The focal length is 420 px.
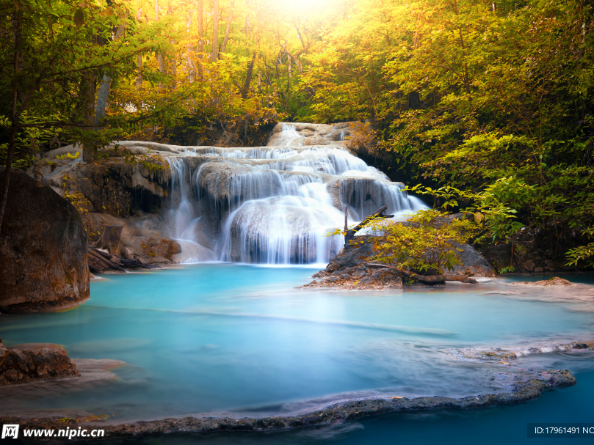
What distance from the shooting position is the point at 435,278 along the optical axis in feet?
21.9

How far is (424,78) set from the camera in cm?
1262

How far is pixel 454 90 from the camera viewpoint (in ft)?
44.3

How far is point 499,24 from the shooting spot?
10.2 meters

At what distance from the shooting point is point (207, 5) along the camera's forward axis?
28.6 m

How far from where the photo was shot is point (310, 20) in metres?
26.6

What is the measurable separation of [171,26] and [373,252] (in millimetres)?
4785

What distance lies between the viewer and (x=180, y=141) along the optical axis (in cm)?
2136

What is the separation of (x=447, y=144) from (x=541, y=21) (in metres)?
3.99

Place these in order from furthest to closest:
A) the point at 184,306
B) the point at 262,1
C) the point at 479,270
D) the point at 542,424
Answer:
the point at 262,1 > the point at 479,270 > the point at 184,306 > the point at 542,424

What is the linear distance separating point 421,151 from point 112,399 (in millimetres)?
13590

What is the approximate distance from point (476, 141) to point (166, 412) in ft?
28.1

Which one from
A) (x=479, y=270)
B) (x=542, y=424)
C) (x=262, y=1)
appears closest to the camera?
(x=542, y=424)

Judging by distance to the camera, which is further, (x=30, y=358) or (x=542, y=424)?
(x=30, y=358)

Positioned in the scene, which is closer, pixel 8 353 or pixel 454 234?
pixel 8 353

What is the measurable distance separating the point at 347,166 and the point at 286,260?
6.50 meters

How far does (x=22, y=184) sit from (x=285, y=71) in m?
28.2

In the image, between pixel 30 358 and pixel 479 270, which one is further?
pixel 479 270

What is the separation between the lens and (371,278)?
6886 mm

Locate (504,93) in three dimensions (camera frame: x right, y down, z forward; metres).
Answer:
(4.81, -3.00, 9.35)

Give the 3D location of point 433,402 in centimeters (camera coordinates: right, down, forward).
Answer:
(73, 96, 216)

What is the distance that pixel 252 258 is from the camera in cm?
1301

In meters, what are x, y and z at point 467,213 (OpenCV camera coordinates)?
(3.88, -0.20, 9.23)
